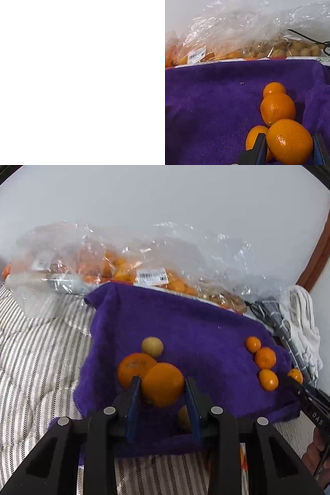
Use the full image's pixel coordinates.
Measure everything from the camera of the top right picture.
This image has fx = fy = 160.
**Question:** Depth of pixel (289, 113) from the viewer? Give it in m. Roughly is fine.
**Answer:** About 0.16 metres.

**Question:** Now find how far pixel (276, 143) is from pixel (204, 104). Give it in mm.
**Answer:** About 171 millimetres.

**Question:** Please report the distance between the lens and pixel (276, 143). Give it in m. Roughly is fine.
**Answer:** About 0.10 metres.

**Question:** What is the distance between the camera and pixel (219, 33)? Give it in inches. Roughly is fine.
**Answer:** About 14 inches.

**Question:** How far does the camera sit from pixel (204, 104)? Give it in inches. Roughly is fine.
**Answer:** About 10 inches.

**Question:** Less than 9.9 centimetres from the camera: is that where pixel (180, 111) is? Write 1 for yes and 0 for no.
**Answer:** 0

